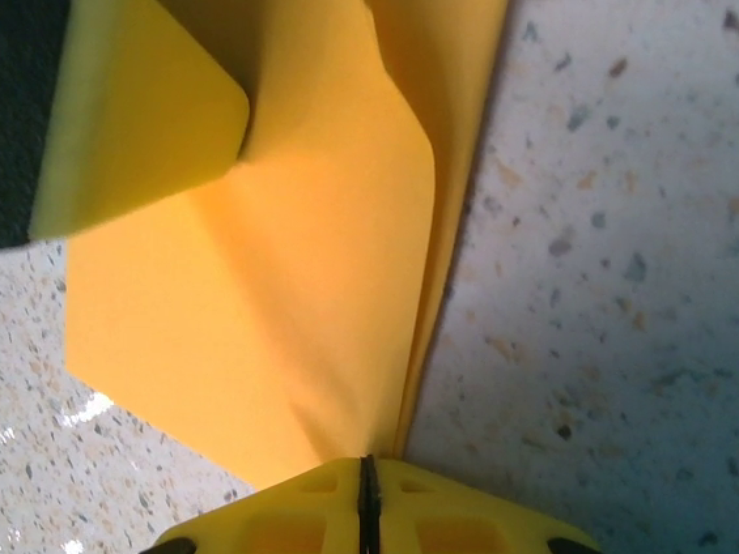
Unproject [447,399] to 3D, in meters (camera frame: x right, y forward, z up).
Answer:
(0.013, 0.083, -0.020)

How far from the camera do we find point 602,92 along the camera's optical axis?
0.07 meters

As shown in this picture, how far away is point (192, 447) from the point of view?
0.12 metres

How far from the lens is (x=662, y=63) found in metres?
0.06

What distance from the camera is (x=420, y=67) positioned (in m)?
0.07

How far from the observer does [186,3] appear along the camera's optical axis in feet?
0.31

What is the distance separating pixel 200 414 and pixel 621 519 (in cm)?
8.6

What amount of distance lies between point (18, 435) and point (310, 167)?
0.473ft

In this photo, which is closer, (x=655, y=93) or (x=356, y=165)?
(x=655, y=93)

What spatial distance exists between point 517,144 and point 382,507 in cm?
5.4

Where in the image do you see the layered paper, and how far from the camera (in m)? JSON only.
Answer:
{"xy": [268, 303], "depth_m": 0.098}

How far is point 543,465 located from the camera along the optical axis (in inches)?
3.04

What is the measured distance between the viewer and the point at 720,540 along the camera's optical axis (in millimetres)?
67

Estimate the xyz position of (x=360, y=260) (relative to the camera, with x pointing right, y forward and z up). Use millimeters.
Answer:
(-2, 86, 3)

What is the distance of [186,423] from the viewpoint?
0.385 ft

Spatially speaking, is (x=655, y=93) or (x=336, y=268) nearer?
(x=655, y=93)

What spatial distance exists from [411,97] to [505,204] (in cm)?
2.1
